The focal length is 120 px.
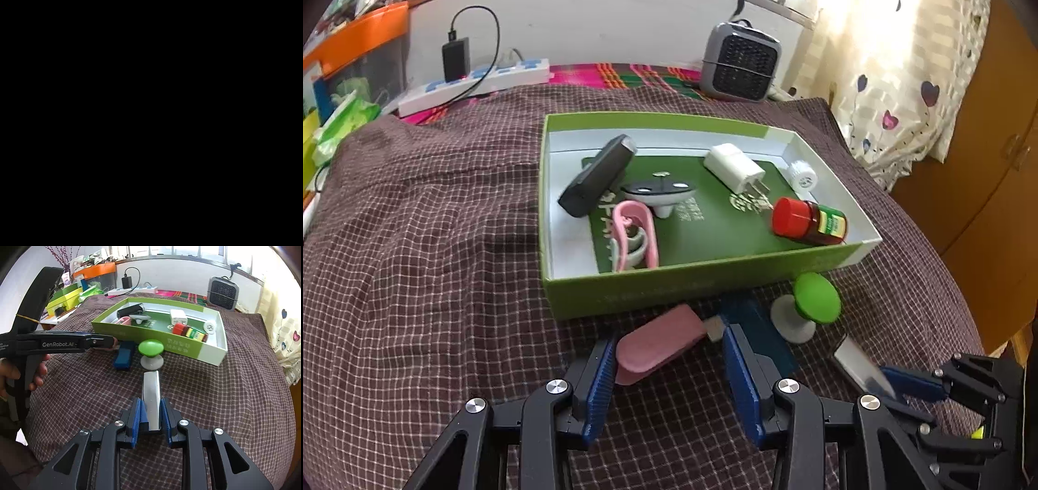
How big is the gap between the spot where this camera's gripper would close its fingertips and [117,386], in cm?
4.9

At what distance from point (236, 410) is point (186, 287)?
24.66 inches

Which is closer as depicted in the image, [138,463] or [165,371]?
[138,463]

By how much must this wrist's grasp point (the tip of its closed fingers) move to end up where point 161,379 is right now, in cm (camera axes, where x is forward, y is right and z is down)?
(2.2, 1.5, -2.7)

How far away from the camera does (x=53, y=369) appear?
17.0 cm

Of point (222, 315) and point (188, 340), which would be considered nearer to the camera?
point (188, 340)

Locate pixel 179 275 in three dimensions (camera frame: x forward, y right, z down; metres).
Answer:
(0.438, 0.158, -0.511)

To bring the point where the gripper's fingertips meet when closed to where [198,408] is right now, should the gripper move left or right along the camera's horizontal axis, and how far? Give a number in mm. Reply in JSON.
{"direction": "right", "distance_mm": 56}

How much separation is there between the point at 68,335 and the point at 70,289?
2.214 feet

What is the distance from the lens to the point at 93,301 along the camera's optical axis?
1.219 feet

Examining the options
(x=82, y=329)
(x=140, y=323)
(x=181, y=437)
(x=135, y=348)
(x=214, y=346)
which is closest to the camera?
(x=181, y=437)

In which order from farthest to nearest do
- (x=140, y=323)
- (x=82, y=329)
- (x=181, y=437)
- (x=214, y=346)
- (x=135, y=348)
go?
(x=82, y=329) → (x=140, y=323) → (x=135, y=348) → (x=214, y=346) → (x=181, y=437)

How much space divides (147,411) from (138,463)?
5.7 cm

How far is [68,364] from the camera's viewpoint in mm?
179

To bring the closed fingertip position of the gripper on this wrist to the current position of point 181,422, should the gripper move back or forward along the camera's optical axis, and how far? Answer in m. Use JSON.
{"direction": "back", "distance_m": 0.052}

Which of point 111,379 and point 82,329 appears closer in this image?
point 111,379

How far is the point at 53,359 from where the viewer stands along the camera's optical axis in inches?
7.30

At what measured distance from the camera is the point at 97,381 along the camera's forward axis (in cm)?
15.2

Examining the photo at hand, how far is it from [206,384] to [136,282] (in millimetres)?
726

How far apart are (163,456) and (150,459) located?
13 mm

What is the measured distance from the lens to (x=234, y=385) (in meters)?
0.126

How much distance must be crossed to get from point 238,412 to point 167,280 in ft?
2.212

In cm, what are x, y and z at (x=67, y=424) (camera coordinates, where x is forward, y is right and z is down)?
(11.1, -10.7, 6.9)

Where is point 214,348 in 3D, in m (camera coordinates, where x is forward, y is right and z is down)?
(0.138, 0.089, -0.031)

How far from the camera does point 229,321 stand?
242 mm

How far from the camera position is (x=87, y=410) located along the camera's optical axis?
12.5cm

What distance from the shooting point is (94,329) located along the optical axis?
0.202 meters
